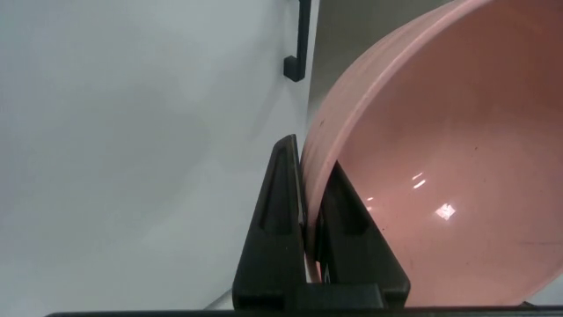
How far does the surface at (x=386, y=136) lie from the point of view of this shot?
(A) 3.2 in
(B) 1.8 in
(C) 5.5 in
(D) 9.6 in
C

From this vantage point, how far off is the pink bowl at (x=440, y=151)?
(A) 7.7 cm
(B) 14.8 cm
B

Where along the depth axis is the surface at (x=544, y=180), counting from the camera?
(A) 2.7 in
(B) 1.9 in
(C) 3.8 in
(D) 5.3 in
D

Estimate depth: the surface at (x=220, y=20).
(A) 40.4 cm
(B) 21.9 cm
B

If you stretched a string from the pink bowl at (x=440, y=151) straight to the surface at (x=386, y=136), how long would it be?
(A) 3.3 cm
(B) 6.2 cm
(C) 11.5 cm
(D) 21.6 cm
A

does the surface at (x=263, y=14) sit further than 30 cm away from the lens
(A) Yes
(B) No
B

